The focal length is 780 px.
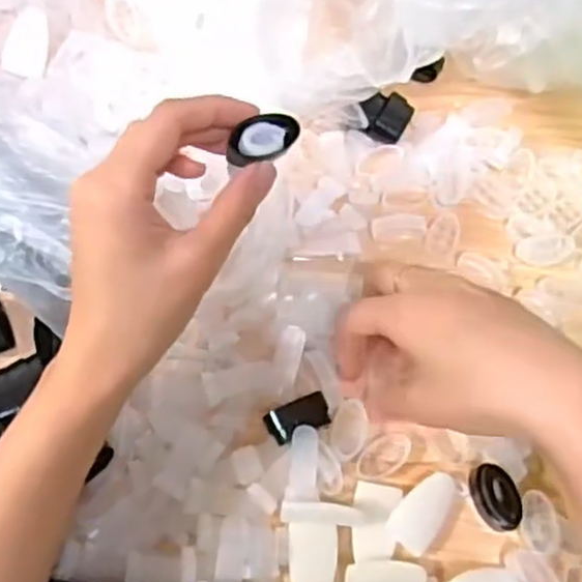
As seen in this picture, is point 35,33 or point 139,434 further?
point 35,33

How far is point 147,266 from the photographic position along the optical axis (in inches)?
12.66

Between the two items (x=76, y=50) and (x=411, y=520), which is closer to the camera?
(x=411, y=520)

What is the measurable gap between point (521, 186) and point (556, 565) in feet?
0.727

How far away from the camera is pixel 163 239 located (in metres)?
0.322

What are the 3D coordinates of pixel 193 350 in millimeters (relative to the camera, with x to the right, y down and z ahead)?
(-53, 32, 417)

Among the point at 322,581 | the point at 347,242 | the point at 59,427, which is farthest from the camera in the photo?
the point at 347,242

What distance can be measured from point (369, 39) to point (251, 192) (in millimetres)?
130

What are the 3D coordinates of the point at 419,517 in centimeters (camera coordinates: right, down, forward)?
(6.5, 11.5, 40.4)

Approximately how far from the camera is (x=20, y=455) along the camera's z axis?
32.2cm

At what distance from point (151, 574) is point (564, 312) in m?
0.275

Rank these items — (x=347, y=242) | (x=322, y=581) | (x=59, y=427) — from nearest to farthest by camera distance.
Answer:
1. (x=59, y=427)
2. (x=322, y=581)
3. (x=347, y=242)

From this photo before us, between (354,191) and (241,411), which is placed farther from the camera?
(354,191)

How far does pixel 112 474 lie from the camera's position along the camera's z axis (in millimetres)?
388

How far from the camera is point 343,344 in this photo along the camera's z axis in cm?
41.0

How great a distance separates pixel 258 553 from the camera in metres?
0.391

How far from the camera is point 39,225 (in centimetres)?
39.4

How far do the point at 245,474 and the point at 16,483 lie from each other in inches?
4.98

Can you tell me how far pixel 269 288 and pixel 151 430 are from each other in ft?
0.334

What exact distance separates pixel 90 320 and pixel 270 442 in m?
0.131

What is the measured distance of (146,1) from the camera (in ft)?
1.641

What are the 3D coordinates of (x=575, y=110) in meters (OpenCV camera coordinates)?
(0.190, -0.121, 0.532)

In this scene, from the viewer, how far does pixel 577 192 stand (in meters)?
0.495
